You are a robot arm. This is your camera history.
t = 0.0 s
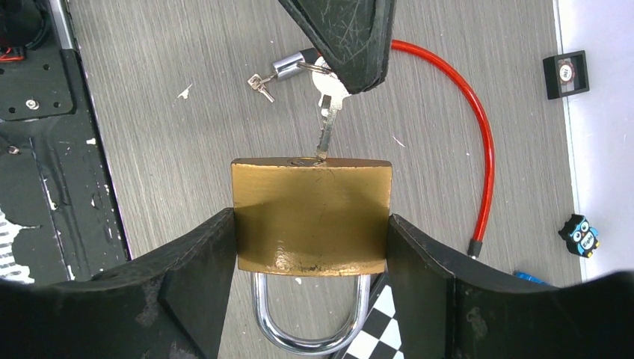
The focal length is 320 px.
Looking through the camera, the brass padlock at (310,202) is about 5.2 inches away.
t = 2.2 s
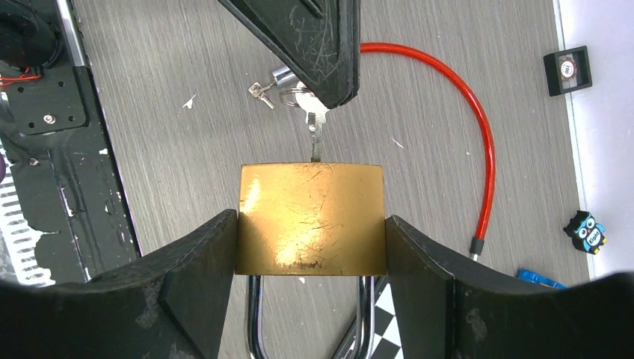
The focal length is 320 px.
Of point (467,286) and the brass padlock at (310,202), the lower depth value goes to point (467,286).
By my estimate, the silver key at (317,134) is 6.3 inches from the camera.
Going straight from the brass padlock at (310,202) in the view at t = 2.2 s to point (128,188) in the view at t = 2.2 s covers 13.5 inches.
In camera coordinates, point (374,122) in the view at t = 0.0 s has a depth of 18.1 inches.
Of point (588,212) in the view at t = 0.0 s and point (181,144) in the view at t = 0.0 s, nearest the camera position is point (181,144) in the view at t = 0.0 s.
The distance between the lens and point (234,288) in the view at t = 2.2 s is 17.1 inches.
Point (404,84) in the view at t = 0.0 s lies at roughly 18.5 inches from the camera.
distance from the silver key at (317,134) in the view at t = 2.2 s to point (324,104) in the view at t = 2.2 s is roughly 0.9 inches
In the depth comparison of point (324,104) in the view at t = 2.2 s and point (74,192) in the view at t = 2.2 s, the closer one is point (324,104) in the view at t = 2.2 s.
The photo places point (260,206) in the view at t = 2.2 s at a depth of 5.7 inches.
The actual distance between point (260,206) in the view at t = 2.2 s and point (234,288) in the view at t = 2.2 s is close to 13.1 inches.
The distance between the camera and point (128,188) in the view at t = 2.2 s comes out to 15.7 inches.
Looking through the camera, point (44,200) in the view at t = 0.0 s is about 13.8 inches away.
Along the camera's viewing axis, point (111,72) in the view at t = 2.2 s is 15.3 inches out.
